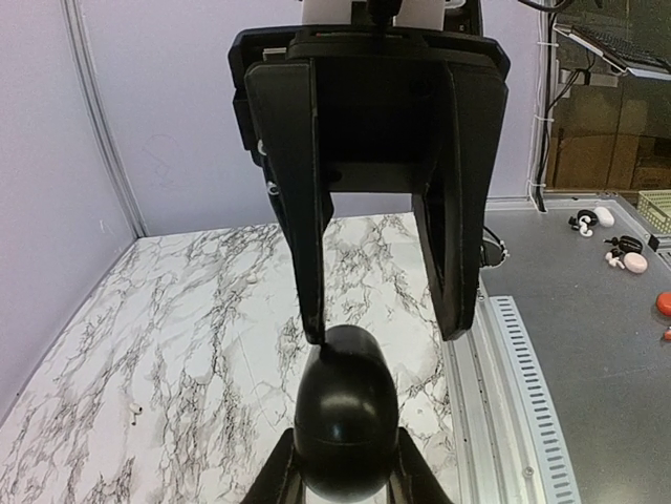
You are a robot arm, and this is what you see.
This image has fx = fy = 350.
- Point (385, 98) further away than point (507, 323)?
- nope
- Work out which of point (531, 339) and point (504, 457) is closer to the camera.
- point (504, 457)
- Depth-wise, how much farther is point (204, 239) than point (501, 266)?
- approx. 204 millimetres
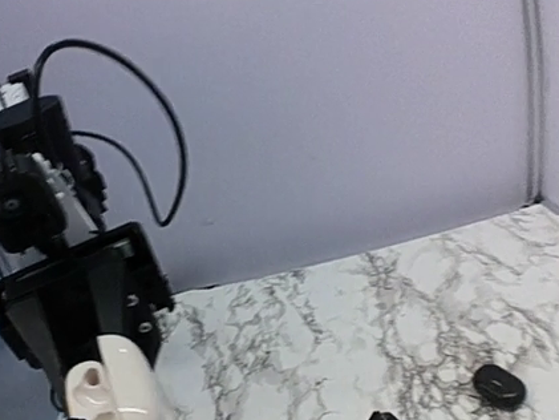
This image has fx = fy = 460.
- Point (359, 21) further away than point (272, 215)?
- nope
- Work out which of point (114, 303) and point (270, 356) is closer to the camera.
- point (114, 303)
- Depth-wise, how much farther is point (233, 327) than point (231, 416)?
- approx. 150 millimetres
